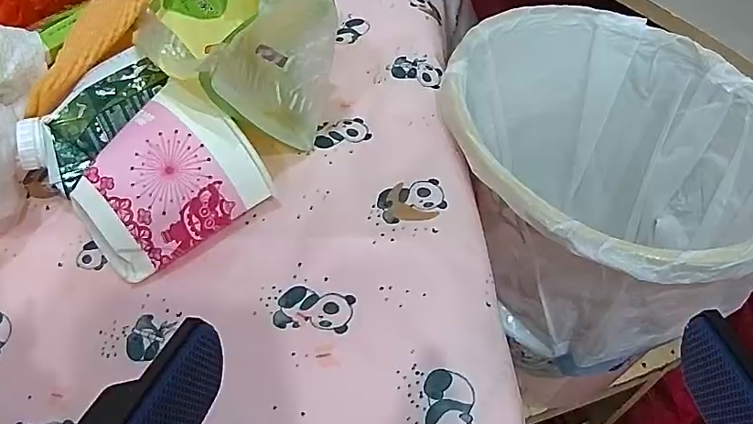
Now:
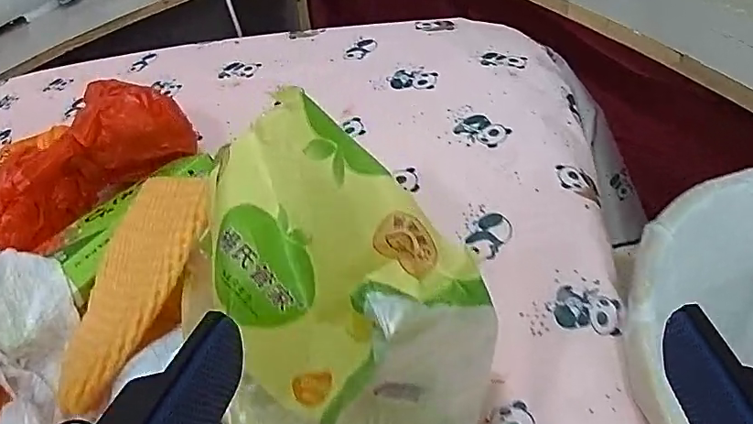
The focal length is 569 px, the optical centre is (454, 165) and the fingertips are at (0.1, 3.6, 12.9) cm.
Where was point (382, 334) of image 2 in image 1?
out of view
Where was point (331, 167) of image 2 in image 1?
out of view
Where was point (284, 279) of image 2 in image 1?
out of view
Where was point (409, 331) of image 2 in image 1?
out of view
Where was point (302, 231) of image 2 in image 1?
out of view
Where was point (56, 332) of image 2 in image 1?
[27, 80]
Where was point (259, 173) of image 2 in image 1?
out of view
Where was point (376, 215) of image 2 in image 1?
out of view
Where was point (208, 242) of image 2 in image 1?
out of view
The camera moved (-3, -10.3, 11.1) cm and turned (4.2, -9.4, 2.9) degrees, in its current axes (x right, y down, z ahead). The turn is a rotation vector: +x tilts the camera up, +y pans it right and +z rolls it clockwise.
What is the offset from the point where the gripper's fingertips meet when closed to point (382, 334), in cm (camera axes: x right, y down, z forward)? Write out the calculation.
In image 1: out of view, so can't triangulate
Estimated depth ≈ 15.1 cm
Right of the camera ≈ -2.0 cm
Down from the camera ≈ 4.7 cm
From the fingertips = (right, down, depth) − fingertips = (-2.0, 4.7, 15.1) − (0.1, 3.6, 12.9) = (-2.1, 1.1, 2.2) cm
Between the fingers? no
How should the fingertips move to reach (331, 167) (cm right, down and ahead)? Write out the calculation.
In image 1: out of view, so can't triangulate
Estimated depth ≈ 18.8 cm
Right of the camera = (x − centre x) × depth / focal length = (331 − 454) × 18.8 / 569 = -4.1 cm
Down from the camera = (y − centre y) × depth / focal length = (167 − 165) × 18.8 / 569 = 0.1 cm
From the fingertips = (right, down, depth) − fingertips = (-4.1, 0.1, 18.8) − (0.1, 3.6, 12.9) = (-4.2, -3.5, 5.9) cm
Between the fingers? no
